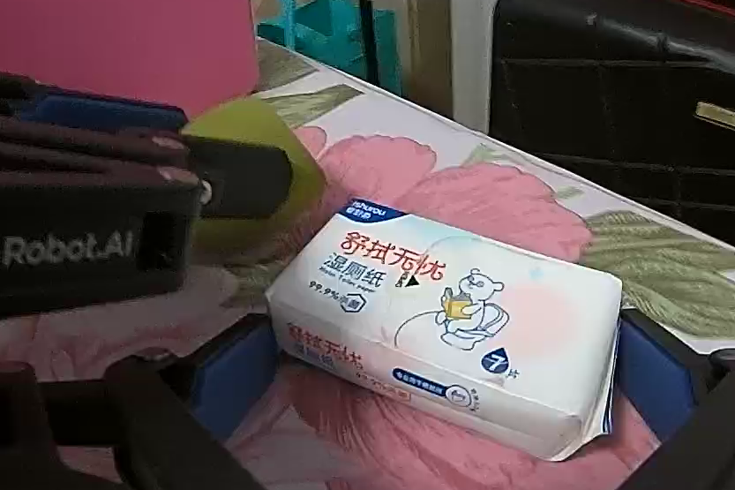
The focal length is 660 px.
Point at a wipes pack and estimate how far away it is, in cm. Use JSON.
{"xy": [491, 336], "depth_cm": 12.6}
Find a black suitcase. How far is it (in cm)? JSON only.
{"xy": [683, 97], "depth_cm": 60.8}
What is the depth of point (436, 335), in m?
0.128
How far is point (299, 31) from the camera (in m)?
0.968
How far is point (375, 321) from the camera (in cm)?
13.1
